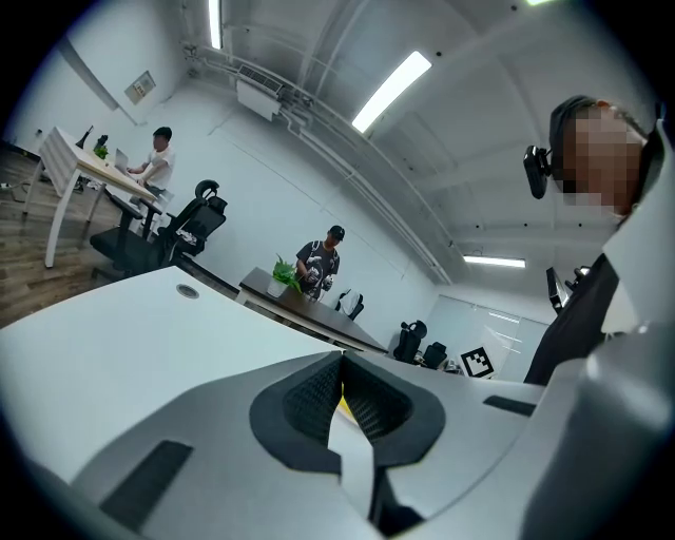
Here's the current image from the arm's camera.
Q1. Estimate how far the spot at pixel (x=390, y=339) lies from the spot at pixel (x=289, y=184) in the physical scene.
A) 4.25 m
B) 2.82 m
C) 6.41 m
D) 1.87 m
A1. A)

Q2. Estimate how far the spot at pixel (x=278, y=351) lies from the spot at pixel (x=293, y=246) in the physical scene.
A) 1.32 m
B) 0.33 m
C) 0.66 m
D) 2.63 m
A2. D)

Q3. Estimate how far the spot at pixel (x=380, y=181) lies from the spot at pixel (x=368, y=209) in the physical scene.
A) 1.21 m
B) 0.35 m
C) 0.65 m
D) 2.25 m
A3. C)

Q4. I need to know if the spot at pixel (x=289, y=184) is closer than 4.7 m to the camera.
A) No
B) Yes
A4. B)

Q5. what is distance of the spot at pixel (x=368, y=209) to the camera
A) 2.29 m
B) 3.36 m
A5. B)

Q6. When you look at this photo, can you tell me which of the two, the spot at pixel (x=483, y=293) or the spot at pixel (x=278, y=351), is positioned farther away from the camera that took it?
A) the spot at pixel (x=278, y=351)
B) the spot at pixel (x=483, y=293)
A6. B)

